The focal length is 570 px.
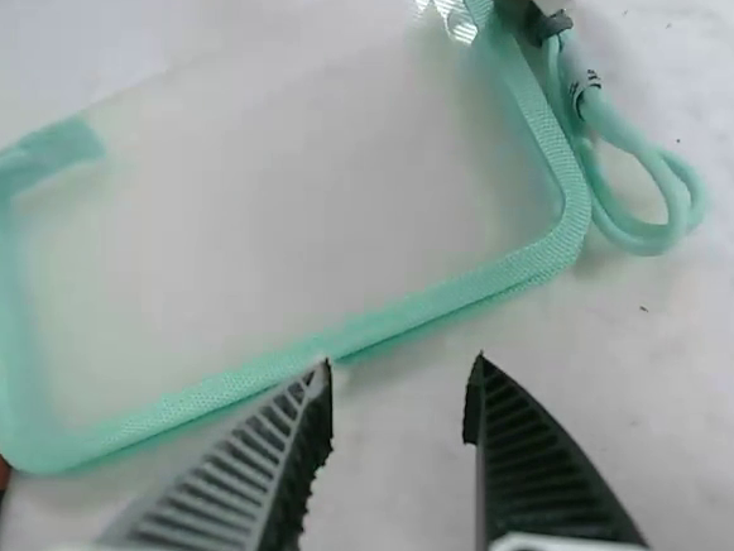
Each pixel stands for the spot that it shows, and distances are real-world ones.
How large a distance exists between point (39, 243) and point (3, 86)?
0.092 meters

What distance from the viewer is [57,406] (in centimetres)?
22.7

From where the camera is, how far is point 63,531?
211mm

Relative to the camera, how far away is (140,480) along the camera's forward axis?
213 millimetres

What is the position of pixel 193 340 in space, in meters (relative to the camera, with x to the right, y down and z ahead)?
(-0.068, 0.025, 0.223)

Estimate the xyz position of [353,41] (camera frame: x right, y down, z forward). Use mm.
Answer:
(-6, -102, 249)

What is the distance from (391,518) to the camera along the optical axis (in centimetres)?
19.3

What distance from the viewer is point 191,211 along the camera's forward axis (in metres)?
0.240

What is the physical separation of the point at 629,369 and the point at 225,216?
0.535 ft

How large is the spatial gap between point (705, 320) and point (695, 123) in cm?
7.5

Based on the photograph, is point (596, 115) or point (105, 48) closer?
point (596, 115)

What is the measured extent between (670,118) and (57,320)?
256 millimetres

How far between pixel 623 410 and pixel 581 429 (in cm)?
1.5

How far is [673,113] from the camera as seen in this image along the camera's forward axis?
0.216 metres

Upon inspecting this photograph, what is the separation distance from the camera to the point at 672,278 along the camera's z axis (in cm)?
19.8

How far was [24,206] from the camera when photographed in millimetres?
259

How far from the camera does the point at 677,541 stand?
0.177 m

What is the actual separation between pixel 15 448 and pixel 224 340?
0.279 ft

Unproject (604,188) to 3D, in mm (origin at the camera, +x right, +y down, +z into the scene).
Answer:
(85, -31, 205)

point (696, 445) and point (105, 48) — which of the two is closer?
point (696, 445)

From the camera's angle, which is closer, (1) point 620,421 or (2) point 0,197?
(1) point 620,421
